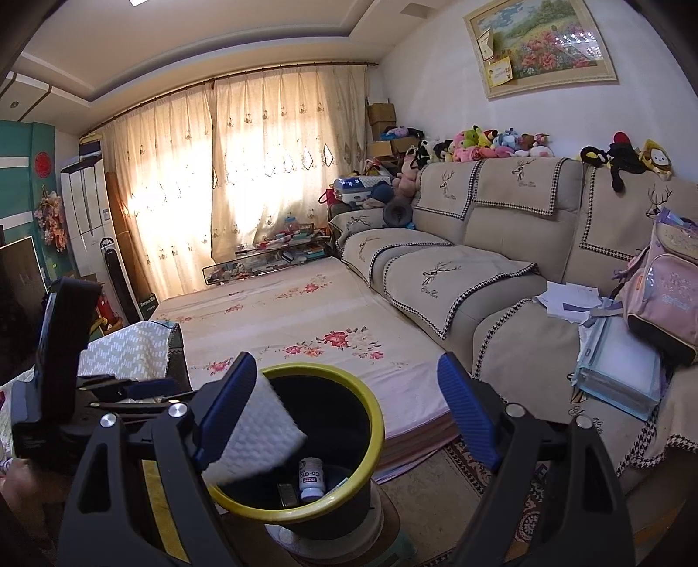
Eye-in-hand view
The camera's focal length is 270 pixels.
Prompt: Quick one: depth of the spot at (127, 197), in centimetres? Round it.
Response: Roughly 203 centimetres from the viewpoint.

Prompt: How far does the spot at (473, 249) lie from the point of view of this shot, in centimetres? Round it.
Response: Approximately 135 centimetres.

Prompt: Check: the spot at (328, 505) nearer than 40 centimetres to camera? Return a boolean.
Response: true

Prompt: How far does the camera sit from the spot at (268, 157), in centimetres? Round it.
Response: About 246 centimetres.

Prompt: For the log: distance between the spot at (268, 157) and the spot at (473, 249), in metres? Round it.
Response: Straight line: 2.19 metres.

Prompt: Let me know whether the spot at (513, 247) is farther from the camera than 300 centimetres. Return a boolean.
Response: false

